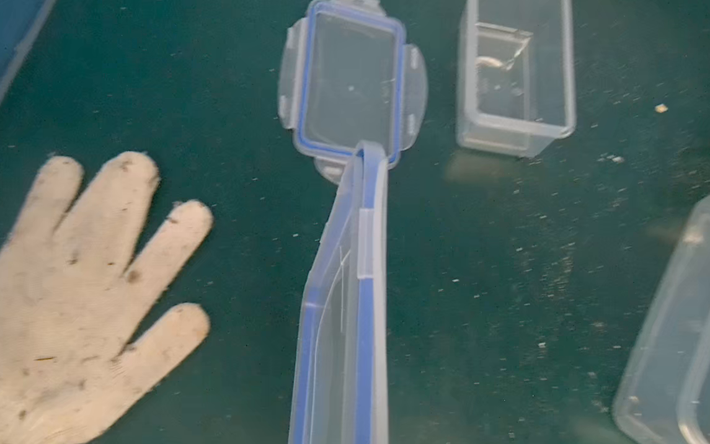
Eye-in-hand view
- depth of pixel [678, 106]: 16.0 inches
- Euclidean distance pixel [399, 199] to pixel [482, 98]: 4.8 inches
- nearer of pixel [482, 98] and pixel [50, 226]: pixel [50, 226]
